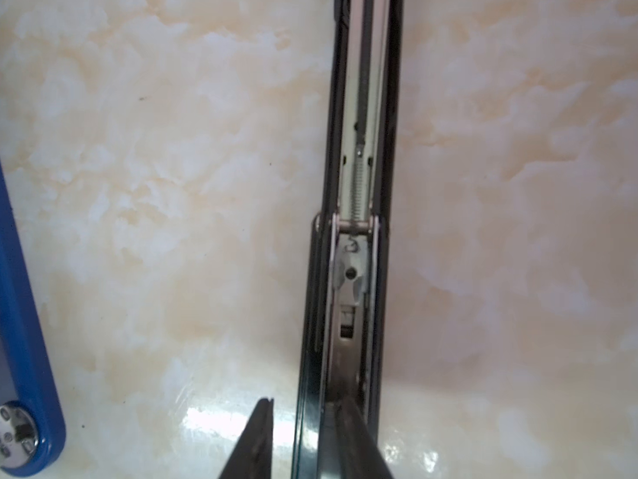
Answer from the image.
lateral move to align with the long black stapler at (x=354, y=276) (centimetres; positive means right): 1.9
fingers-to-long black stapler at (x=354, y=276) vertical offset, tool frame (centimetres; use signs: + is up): 3.5
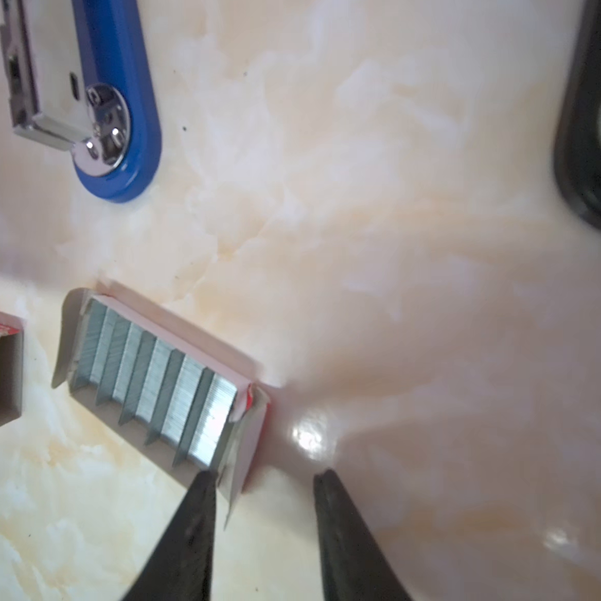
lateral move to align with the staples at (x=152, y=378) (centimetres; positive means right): -3.9
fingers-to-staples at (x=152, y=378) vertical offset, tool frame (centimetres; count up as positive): 0.4
